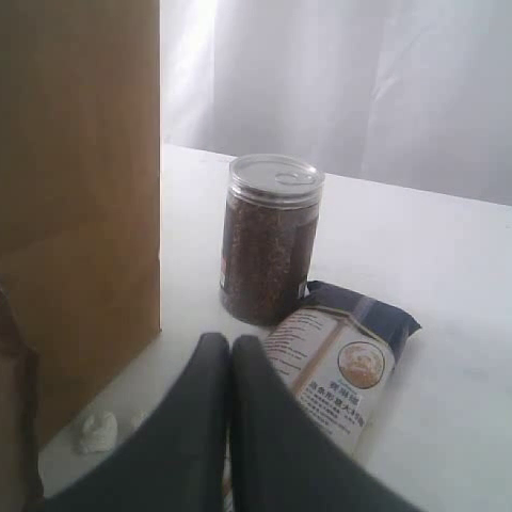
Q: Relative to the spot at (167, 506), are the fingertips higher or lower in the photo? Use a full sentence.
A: In the photo, the fingertips appear higher than the spot at (167, 506).
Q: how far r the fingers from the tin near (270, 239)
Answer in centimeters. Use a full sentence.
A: Distance from the claw tips to the tin near (270, 239) is estimated at 27.7 centimeters.
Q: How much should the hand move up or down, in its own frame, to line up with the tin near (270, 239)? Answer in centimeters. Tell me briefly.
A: Go 7.0 centimeters down.
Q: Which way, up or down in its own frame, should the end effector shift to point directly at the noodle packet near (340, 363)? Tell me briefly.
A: The gripper should go down.
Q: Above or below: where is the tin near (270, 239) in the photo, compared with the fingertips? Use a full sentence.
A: In the photo, the tin near (270, 239) is above the fingertips.
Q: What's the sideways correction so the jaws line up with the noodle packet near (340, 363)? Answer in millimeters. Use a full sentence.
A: Laterally, the noodle packet near (340, 363) lies away from the gripper tips by 76 millimeters right.
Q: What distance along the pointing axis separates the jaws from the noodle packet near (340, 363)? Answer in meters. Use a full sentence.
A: The forward distance from the fingertips along the gripper's axis to the noodle packet near (340, 363) is 0.197 meters.
